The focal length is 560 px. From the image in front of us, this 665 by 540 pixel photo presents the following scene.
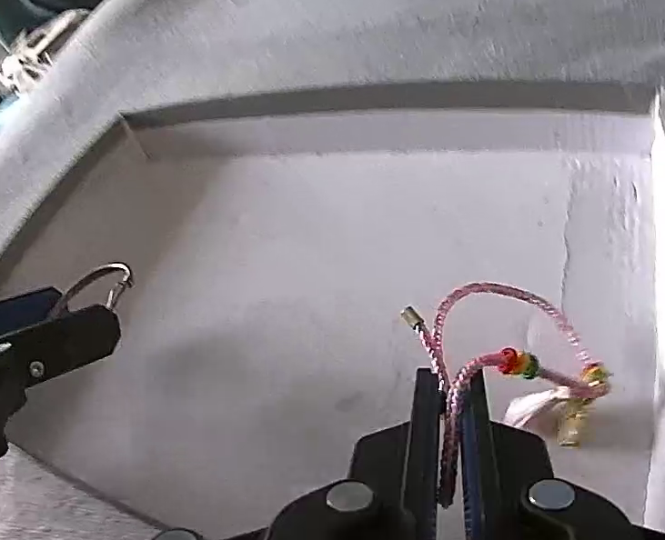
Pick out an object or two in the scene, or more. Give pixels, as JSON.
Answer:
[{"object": "pink braided cord bracelet", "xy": [499, 307]}, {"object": "bangle", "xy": [98, 284]}]

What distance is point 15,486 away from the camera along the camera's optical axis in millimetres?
202

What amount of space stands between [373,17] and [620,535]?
1.254 ft

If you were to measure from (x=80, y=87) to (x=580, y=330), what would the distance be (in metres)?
0.466

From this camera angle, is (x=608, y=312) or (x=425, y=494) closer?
(x=425, y=494)

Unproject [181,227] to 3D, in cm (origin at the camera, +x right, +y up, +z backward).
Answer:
(-7.6, 2.0, -27.2)

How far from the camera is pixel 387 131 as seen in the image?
247 mm

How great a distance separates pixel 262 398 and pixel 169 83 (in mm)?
304

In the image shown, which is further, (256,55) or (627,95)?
(256,55)

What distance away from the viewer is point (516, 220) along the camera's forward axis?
0.666ft

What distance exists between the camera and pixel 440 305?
0.189 metres

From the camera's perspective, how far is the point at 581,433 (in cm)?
14.2

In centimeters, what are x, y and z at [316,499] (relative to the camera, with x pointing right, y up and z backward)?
(-0.3, -3.4, -7.9)

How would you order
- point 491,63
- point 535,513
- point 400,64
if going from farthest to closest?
1. point 400,64
2. point 491,63
3. point 535,513

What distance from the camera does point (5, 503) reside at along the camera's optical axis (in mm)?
198

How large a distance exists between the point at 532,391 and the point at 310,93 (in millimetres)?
165

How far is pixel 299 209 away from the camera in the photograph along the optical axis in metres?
0.250

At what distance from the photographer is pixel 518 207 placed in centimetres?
20.7
